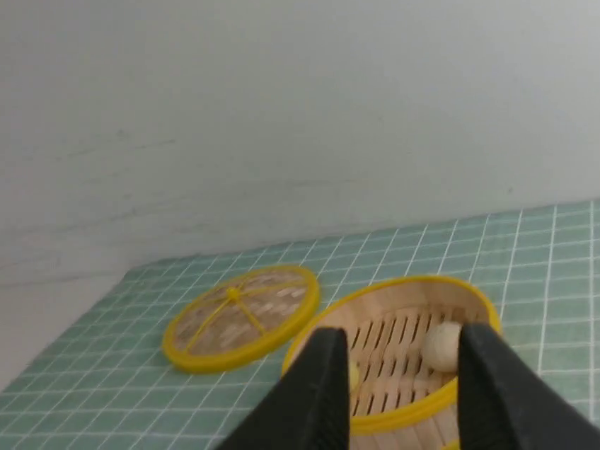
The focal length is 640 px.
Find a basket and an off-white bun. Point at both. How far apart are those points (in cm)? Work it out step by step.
Basket: pixel (396, 418), depth ≈ 54.1 cm
Off-white bun: pixel (441, 346), depth ≈ 61.7 cm
Offset in the image plane ≈ 6.4 cm
Depth offset = 61.7 − 54.1 = 7.6 cm
Total distance = √(offset in the image plane² + depth offset²) = √(6.4² + 7.6²) = 9.9 cm
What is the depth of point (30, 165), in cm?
115.7
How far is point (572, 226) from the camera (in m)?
0.855
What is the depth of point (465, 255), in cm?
87.7
